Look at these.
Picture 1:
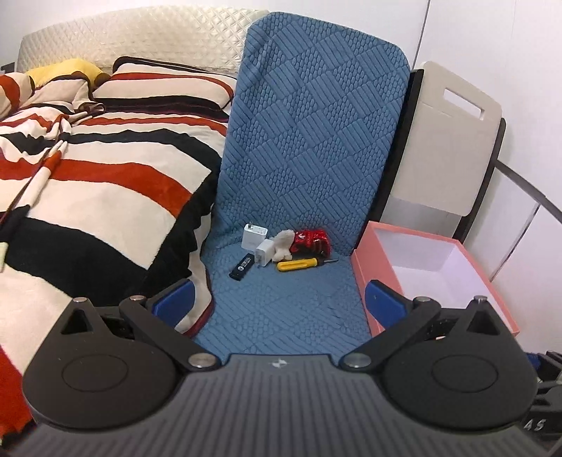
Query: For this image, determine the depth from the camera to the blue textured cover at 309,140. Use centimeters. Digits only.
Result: 54.3
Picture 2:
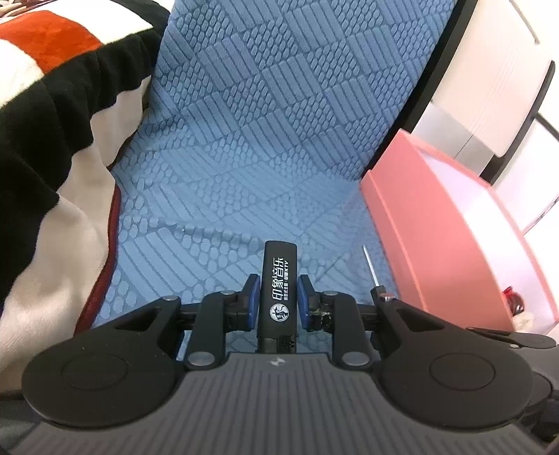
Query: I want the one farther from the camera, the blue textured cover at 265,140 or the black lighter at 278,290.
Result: blue textured cover
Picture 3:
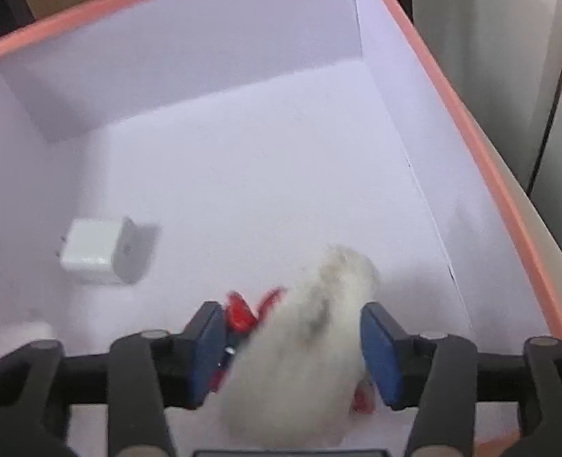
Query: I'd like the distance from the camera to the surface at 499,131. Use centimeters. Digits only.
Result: 48.0
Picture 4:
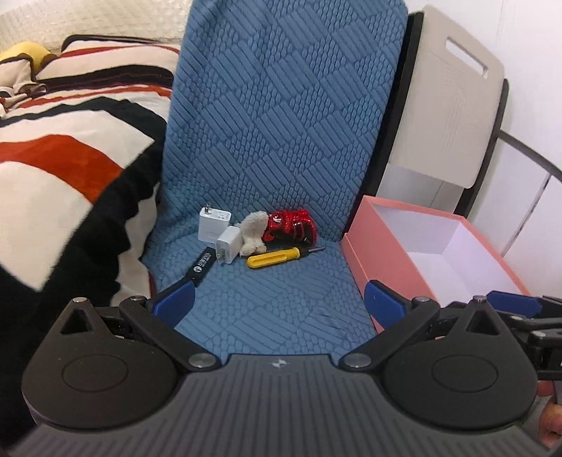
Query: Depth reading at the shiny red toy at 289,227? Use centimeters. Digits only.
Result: 45.1
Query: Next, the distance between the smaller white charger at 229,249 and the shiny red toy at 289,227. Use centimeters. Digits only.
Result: 11.5
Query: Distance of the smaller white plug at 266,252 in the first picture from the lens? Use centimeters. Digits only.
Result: 55.5
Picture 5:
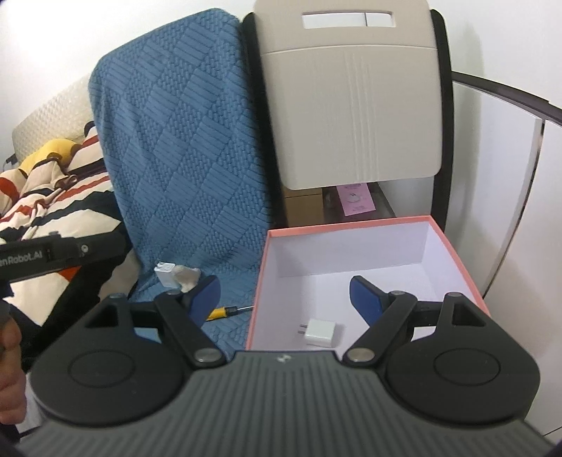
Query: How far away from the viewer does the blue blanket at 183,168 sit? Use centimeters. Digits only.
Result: 46.1
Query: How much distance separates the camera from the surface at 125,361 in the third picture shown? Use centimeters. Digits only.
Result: 8.4
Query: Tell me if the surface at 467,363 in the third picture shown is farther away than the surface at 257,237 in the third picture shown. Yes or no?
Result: No.
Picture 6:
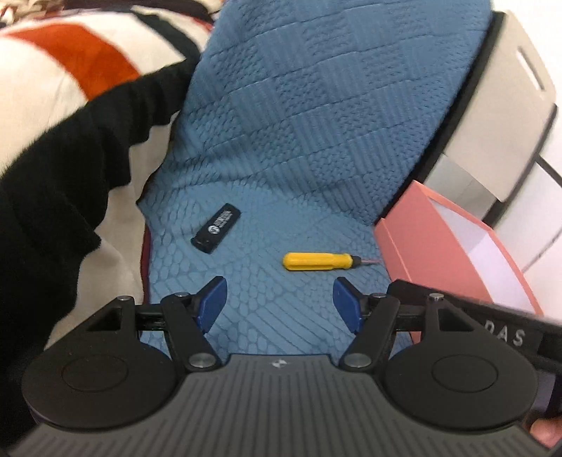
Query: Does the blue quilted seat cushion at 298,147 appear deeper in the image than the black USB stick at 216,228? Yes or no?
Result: Yes.
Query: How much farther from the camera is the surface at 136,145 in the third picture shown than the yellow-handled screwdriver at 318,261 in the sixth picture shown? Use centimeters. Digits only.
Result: 9.6
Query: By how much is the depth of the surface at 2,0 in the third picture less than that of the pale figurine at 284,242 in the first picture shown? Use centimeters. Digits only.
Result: 24.4
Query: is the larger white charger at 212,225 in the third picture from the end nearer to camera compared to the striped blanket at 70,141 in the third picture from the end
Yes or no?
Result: No.
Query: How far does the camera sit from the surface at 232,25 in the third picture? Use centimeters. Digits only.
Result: 36.9
